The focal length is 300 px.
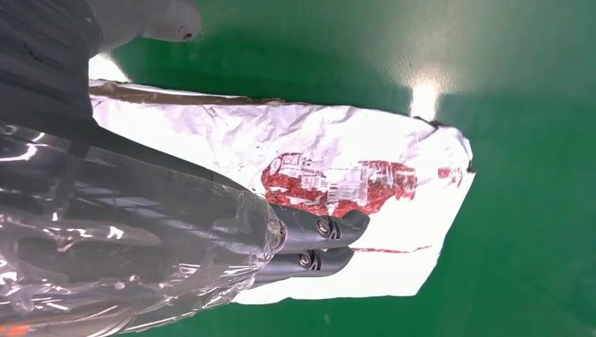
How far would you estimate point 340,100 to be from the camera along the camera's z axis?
21.4cm
